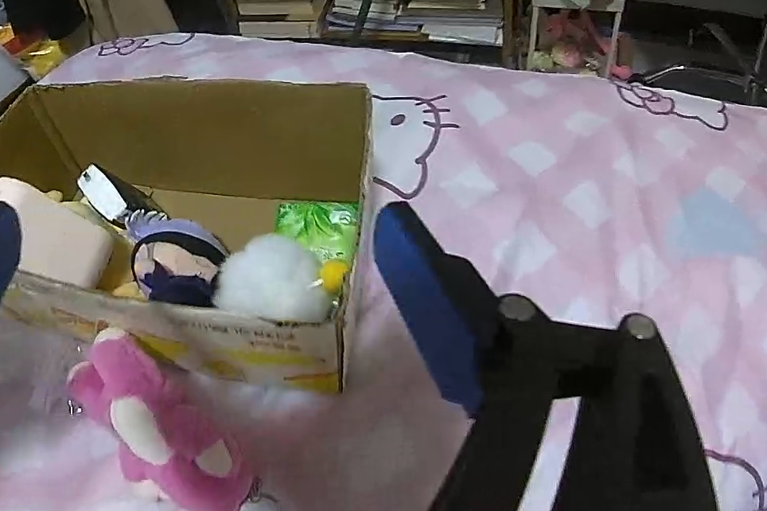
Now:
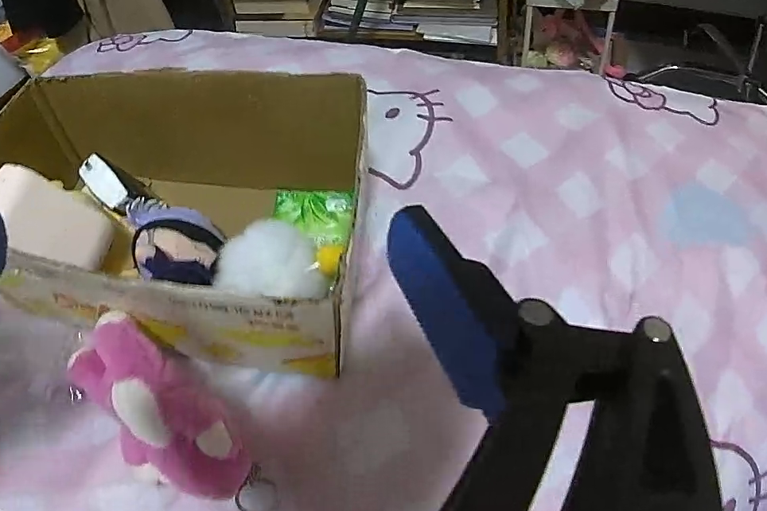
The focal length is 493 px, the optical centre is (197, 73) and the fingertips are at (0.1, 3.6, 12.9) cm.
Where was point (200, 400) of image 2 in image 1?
[200, 417]
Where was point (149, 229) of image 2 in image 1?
[148, 243]
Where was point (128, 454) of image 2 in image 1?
[127, 470]
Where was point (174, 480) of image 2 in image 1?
[174, 496]
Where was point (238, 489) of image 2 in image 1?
[238, 505]
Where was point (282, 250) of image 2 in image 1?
[284, 266]
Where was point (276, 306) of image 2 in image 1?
[277, 328]
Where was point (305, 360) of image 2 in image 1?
[307, 377]
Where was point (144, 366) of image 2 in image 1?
[143, 383]
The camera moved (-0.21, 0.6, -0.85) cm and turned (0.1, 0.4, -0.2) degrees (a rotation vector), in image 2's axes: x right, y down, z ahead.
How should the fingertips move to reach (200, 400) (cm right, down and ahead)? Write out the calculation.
Match in image 1: (200, 417)
Lens distortion: too large to triangulate
Depth ≈ 19.6 cm
Right of the camera ≈ 0.2 cm
Down from the camera ≈ 15.5 cm
From the fingertips = (right, down, depth) − fingertips = (0.2, 15.5, 19.6) − (0.1, 3.6, 12.9) = (0.1, 11.9, 6.7) cm
If I closed now, would that point be between the fingertips? no
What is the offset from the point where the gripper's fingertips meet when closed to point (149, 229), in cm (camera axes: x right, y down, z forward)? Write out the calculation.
Match in image 1: (148, 243)
Lens distortion: too large to triangulate
Depth ≈ 28.1 cm
Right of the camera ≈ -2.9 cm
Down from the camera ≈ 9.3 cm
From the fingertips = (right, down, depth) − fingertips = (-2.9, 9.3, 28.1) − (0.1, 3.6, 12.9) = (-3.0, 5.7, 15.2) cm
If I closed now, would that point be between the fingertips? no
